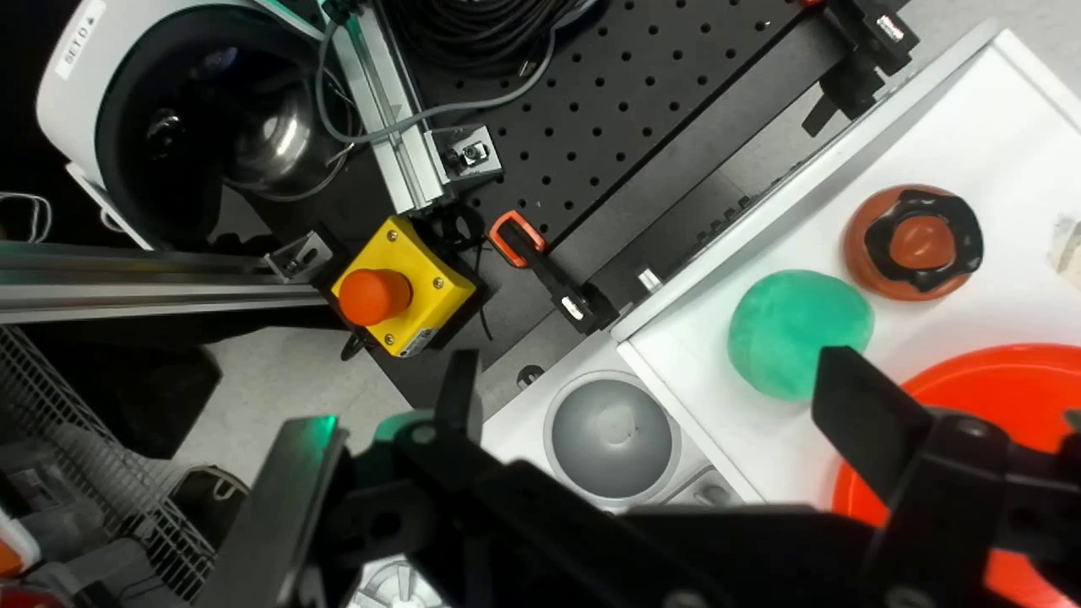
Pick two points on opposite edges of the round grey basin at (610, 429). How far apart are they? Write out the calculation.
Real size ≈ 16.4 cm
Edge pixels: (564, 387), (653, 493)
Size in pixels = √((653 - 564)² + (493 - 387)²) = 138 px
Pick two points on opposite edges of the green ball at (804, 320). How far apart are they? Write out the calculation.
Real size ≈ 6.5 cm
Edge pixels: (742, 377), (845, 283)
Size in pixels = √((845 - 742)² + (377 - 283)²) = 139 px
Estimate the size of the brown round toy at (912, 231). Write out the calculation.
Real size ≈ 5.7 cm
Edge pixels: (912, 185), (912, 301)
Size in pixels = 301 - 185 = 116 px
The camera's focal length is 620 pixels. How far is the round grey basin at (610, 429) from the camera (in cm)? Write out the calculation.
Distance = focal length × real size / size in pixels = 620 × 16.4 / 138 = 73.7 cm
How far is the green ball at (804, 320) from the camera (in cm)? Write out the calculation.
Distance = focal length × real size / size in pixels = 620 × 6.5 / 139 = 29.0 cm
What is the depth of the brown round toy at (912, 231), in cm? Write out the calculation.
Distance = focal length × real size / size in pixels = 620 × 5.7 / 116 = 30.5 cm
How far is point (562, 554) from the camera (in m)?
0.080
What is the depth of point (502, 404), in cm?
123.8
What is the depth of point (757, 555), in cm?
8.9
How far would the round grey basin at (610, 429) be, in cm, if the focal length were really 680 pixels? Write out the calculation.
Distance = focal length × real size / size in pixels = 680 × 16.4 / 138 = 80.8 cm
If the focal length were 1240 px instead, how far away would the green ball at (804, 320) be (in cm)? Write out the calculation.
Distance = focal length × real size / size in pixels = 1240 × 6.5 / 139 = 58.0 cm
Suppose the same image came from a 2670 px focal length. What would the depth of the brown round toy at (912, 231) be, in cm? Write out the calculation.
Distance = focal length × real size / size in pixels = 2670 × 5.7 / 116 = 131.2 cm
